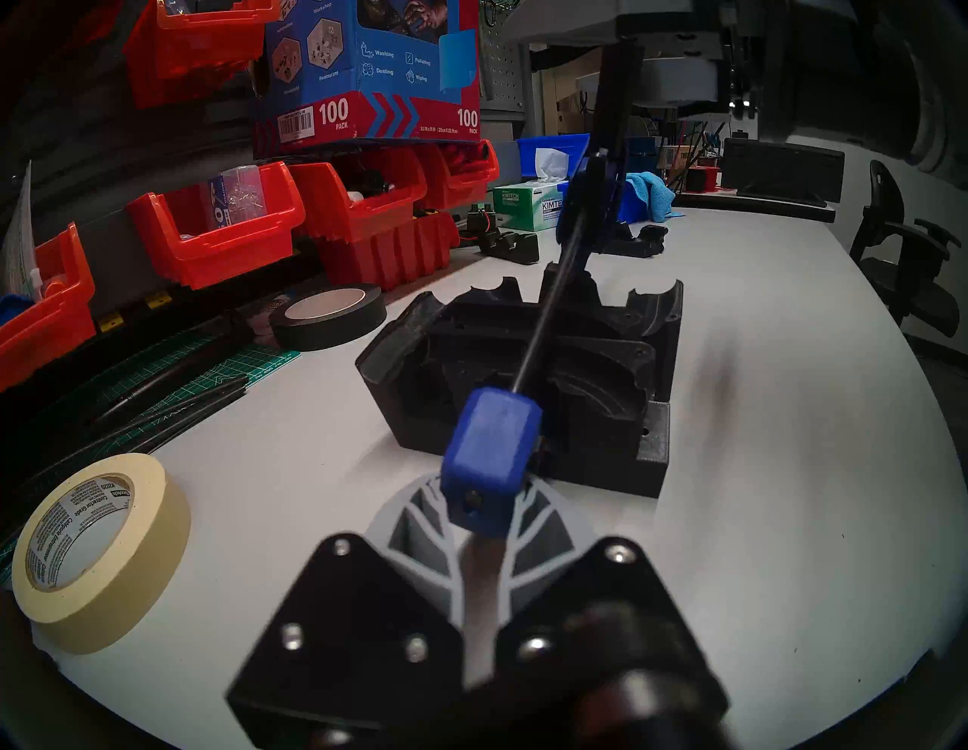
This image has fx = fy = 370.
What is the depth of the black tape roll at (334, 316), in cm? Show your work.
True size ≈ 10.3 cm
Edges: (275, 336), (383, 299)
Size in pixels = sqrt((383 - 275)^2 + (336 - 299)^2) = 114 px
Depth = focal length * true size / size in pixels = 370 * 10.3 / 114 = 33.4 cm
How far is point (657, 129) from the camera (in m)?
1.12
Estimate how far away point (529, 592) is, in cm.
6.9
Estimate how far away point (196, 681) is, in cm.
9.6
